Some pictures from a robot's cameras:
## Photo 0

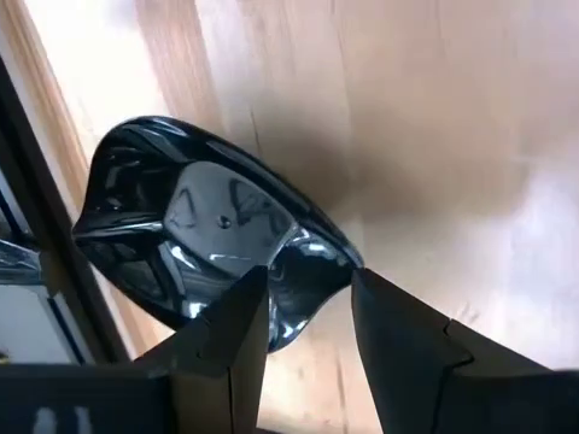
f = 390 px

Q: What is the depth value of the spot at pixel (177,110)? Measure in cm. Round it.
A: 13 cm
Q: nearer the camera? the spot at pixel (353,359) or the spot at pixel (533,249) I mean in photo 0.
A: the spot at pixel (533,249)
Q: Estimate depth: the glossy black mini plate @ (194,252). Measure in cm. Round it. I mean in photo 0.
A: 13 cm
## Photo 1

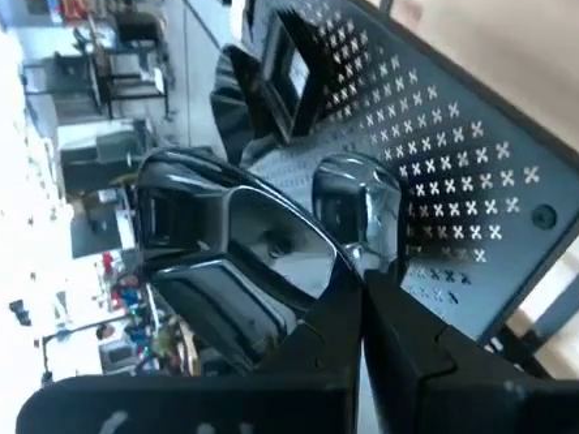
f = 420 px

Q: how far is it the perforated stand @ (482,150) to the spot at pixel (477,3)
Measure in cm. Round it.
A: 21 cm
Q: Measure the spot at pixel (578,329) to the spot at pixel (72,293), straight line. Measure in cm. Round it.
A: 410 cm
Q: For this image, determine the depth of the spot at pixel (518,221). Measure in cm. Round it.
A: 16 cm
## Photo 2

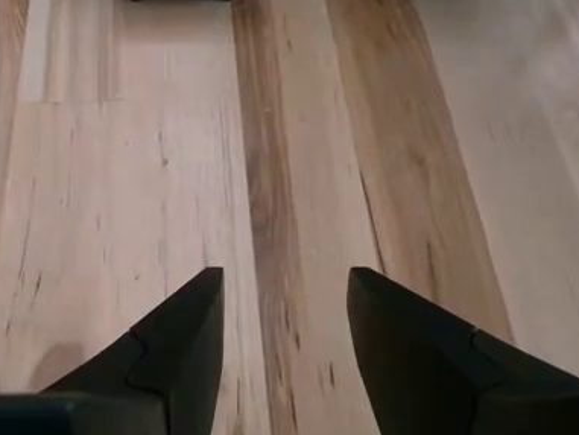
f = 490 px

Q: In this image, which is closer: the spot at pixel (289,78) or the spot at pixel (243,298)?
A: the spot at pixel (243,298)
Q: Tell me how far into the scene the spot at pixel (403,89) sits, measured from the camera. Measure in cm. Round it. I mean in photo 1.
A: 21 cm
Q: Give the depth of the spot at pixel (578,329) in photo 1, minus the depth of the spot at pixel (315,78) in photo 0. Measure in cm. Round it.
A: 17 cm
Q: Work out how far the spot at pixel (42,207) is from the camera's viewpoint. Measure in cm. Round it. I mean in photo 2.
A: 17 cm
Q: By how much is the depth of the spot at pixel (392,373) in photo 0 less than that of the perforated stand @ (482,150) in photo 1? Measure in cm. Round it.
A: 9 cm
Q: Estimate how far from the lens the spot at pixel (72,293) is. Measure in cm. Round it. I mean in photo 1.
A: 378 cm
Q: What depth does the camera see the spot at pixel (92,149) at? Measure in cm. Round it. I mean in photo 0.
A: 15 cm
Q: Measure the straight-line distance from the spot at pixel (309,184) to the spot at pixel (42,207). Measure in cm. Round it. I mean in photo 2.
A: 10 cm
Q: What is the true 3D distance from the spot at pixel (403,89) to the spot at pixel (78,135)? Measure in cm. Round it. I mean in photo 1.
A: 436 cm
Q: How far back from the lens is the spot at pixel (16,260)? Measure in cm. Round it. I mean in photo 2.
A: 16 cm
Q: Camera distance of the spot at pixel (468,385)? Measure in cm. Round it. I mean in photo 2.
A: 6 cm
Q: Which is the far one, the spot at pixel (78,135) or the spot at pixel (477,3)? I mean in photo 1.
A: the spot at pixel (78,135)
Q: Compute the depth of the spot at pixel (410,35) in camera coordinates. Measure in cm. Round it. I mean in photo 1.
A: 21 cm
